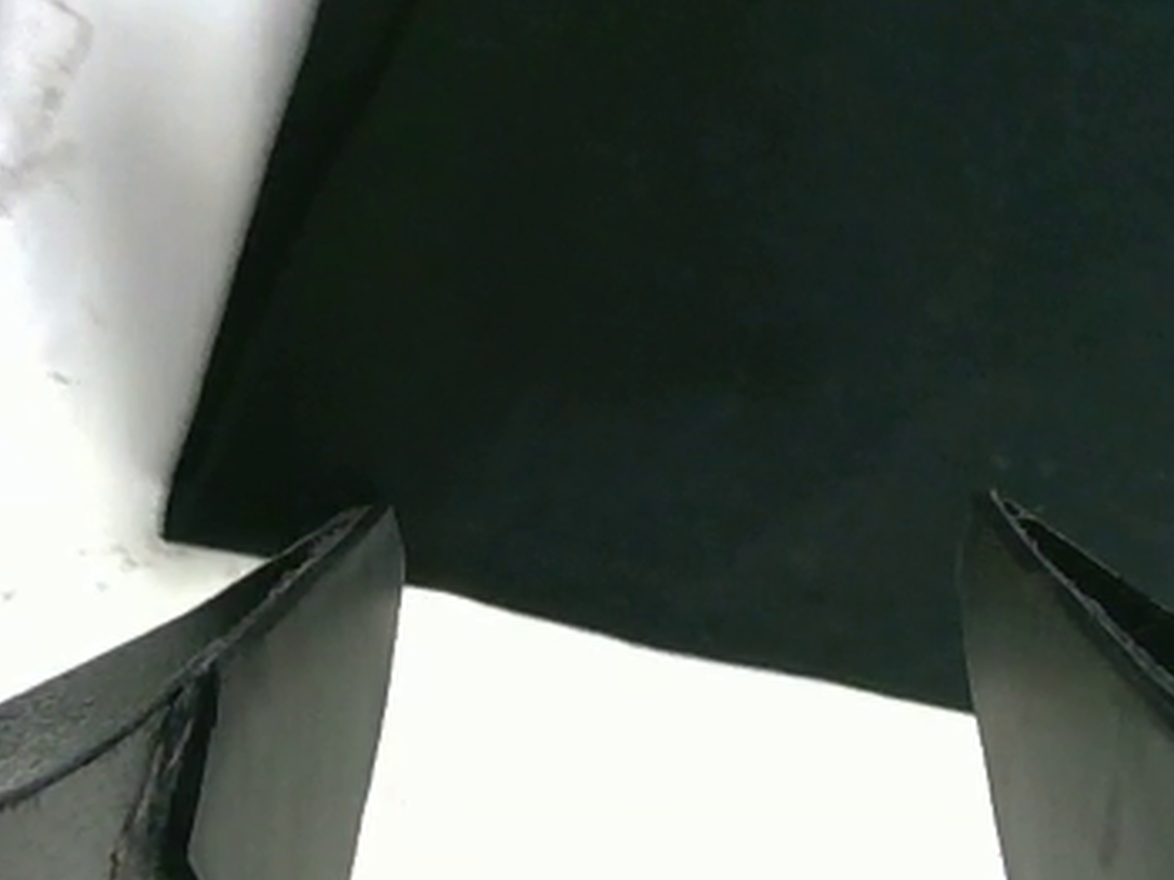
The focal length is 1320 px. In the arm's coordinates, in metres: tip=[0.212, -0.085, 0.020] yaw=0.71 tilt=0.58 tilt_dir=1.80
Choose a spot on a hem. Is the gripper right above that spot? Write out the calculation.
Hem: at (704, 610)
Where the gripper would land: (640, 489)
Gap right in the image ~ 0.009 m
Gap up in the image ~ -0.019 m
Image right, in the arm's axes = (cos(yaw), sin(yaw)) = (cos(0.71), sin(0.71)) = (0.758, 0.652)
Image up, in the arm's axes = (-sin(yaw), cos(yaw)) = (-0.652, 0.758)
Move = gap right * image right + gap up * image up = 0.009 * (0.758, 0.652) + (-0.019) * (-0.652, 0.758) = (0.019, -0.009) m
Goal = tip + move = (0.212, -0.085) + (0.019, -0.009) = (0.231, -0.094) m
Distance to move = sqrt(0.019**2 + (-0.009)**2) = 0.021 m
Lined up (within 0.02 m)? 0.021 >= 0.02, so no
